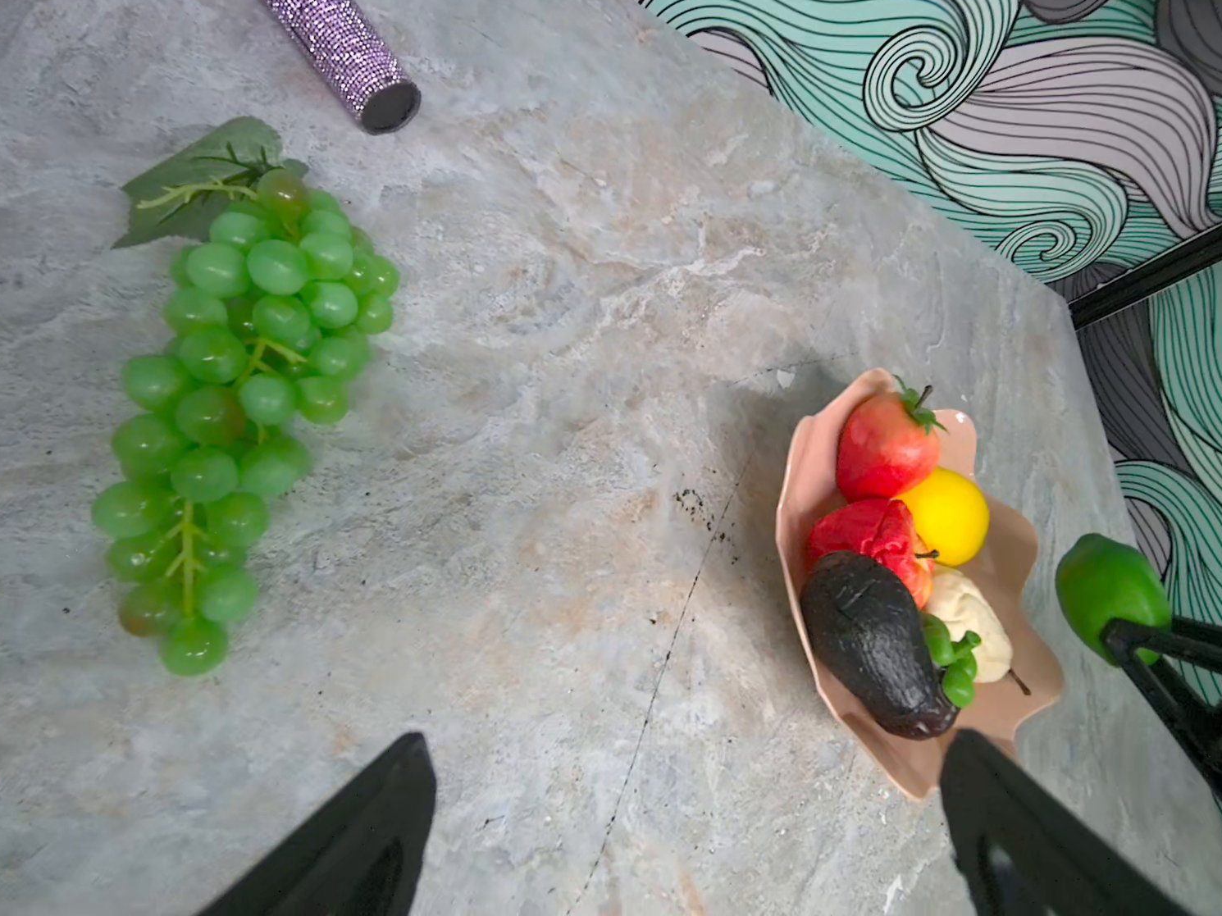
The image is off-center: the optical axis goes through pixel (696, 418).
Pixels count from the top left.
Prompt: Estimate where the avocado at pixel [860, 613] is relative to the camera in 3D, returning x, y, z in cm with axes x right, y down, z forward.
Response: (8.4, 8.1, 26.9)

